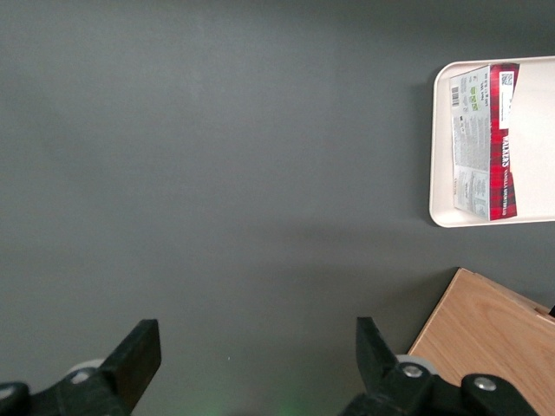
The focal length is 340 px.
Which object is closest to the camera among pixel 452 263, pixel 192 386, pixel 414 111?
pixel 414 111

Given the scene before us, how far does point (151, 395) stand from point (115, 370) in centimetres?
64.2

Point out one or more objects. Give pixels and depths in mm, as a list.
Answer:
- red cookie box (486,142): 467 mm
- tray (531,147): 557 mm

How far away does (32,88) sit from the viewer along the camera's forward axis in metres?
0.53

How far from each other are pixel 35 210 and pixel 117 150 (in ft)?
0.58

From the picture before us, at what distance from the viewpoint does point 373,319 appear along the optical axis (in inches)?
24.37

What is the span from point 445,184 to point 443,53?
0.682ft

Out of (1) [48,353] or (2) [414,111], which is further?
(1) [48,353]

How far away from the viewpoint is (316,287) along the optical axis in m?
0.60

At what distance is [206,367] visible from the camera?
2.082 feet

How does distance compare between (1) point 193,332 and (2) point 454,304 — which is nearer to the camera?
(2) point 454,304

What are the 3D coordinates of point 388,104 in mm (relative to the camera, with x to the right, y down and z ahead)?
(175, -174, 540)

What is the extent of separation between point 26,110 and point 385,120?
1.887ft

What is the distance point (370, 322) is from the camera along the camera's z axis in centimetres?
13.6

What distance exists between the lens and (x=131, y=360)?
0.393 ft

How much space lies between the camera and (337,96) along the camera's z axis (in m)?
0.54

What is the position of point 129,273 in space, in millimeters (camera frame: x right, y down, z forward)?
(-266, 108, 592)

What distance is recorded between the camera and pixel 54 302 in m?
0.60
